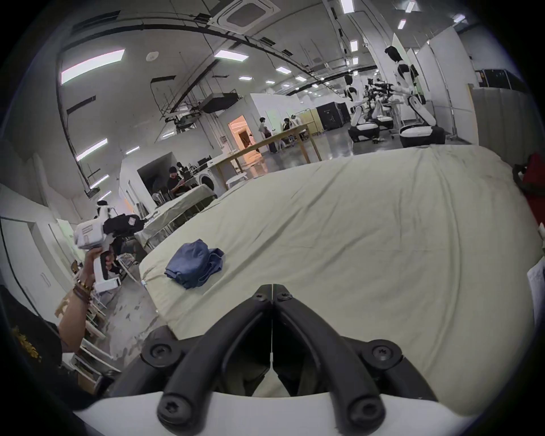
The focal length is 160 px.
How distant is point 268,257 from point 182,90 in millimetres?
7928

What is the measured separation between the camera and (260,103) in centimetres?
604.2

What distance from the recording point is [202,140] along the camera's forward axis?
712.0cm

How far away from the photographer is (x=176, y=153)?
6234 millimetres

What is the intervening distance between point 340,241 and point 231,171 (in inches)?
115.33

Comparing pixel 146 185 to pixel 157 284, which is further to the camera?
pixel 146 185

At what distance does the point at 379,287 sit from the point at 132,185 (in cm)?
796.0

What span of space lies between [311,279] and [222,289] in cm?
22.0

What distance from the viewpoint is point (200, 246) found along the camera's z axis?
1.507ft

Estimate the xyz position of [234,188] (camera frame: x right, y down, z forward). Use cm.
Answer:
(-32.3, -25.0, 133.7)

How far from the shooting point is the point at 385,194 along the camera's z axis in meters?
0.419

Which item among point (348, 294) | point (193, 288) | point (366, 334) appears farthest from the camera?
point (193, 288)

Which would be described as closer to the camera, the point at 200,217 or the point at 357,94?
the point at 200,217

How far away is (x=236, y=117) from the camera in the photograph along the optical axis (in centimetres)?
660.7

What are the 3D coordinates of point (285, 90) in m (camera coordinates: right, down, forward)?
(0.667, -6.700, 6.708)

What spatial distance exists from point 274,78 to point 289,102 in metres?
1.634

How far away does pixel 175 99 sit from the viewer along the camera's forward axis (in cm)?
483.5

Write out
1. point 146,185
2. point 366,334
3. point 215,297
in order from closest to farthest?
1. point 366,334
2. point 215,297
3. point 146,185

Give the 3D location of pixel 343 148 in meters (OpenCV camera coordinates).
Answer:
(1.583, -1.547, 3.147)

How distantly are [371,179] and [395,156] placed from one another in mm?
323

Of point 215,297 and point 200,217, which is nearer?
point 215,297

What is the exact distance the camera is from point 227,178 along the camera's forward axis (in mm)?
2850

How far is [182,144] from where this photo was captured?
21.013 feet
